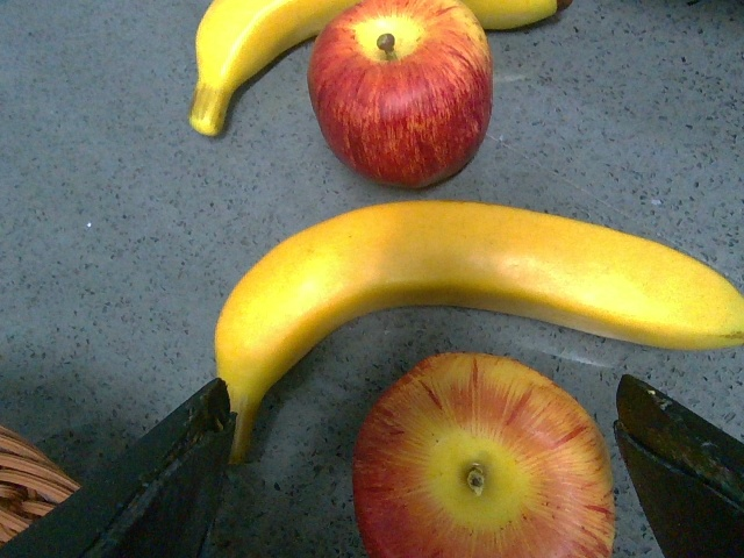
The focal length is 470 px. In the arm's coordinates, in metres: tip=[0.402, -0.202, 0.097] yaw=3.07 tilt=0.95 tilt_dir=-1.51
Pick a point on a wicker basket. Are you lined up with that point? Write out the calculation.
Wicker basket: pixel (35, 485)
Going straight down, the gripper lands at: (416, 396)
Offset right in the picture ≈ -0.099 m
Offset up in the picture ≈ -0.022 m
Picture right, in the arm's axes = (cos(yaw), sin(yaw)) = (cos(3.07), sin(3.07)) = (-0.997, 0.072)
Picture up, in the arm's axes = (-sin(yaw), cos(yaw)) = (-0.072, -0.997)
Move = offset right · picture right + offset up · picture up = -0.099 · (-0.997, 0.072) + (-0.022) · (-0.072, -0.997) = (0.100, 0.015) m
New position = tip + move = (0.402, -0.202) + (0.100, 0.015) = (0.502, -0.187) m
Distance to move = √(0.100² + 0.015²) = 0.101 m
Lined up (within 0.02 m)? 0.101 ≥ 0.02, so no
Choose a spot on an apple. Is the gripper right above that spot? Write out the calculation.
Apple: pixel (481, 462)
Going straight down, the gripper lands at: (416, 396)
Offset right in the picture ≈ 0.015 m
Offset up in the picture ≈ -0.015 m
Picture right, in the arm's axes = (cos(yaw), sin(yaw)) = (cos(3.07), sin(3.07)) = (-0.997, 0.072)
Picture up, in the arm's axes = (-sin(yaw), cos(yaw)) = (-0.072, -0.997)
Move = offset right · picture right + offset up · picture up = 0.015 · (-0.997, 0.072) + (-0.015) · (-0.072, -0.997) = (-0.014, 0.016) m
New position = tip + move = (0.402, -0.202) + (-0.014, 0.016) = (0.388, -0.186) m
Distance to move = √((-0.014)² + 0.016²) = 0.021 m
Lined up (within 0.02 m)? 0.021 ≥ 0.02, so no
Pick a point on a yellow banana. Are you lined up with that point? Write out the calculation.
Yellow banana: pixel (241, 34)
Going straight down, the gripper lands at: (416, 396)
Offset right in the picture ≈ -0.084 m
Offset up in the picture ≈ 0.183 m
Picture right, in the arm's axes = (cos(yaw), sin(yaw)) = (cos(3.07), sin(3.07)) = (-0.997, 0.072)
Picture up, in the arm's axes = (-sin(yaw), cos(yaw)) = (-0.072, -0.997)
Move = offset right · picture right + offset up · picture up = -0.084 · (-0.997, 0.072) + 0.183 · (-0.072, -0.997) = (0.071, -0.188) m
New position = tip + move = (0.402, -0.202) + (0.071, -0.188) = (0.473, -0.390) m
Distance to move = √(0.071² + (-0.188)²) = 0.201 m
Lined up (within 0.02 m)? 0.201 ≥ 0.02, so no
